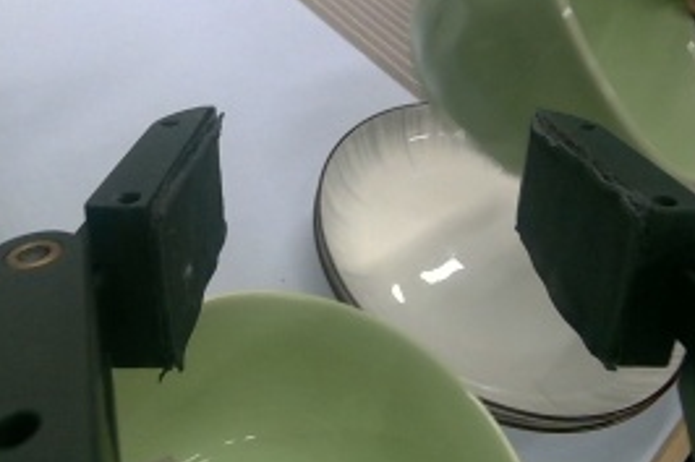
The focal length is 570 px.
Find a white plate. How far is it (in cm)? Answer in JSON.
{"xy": [424, 238], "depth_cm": 29.1}
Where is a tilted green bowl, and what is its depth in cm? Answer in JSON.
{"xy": [555, 16], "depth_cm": 14.0}
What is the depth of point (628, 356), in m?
0.080
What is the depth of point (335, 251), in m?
0.252
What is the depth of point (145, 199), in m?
0.074
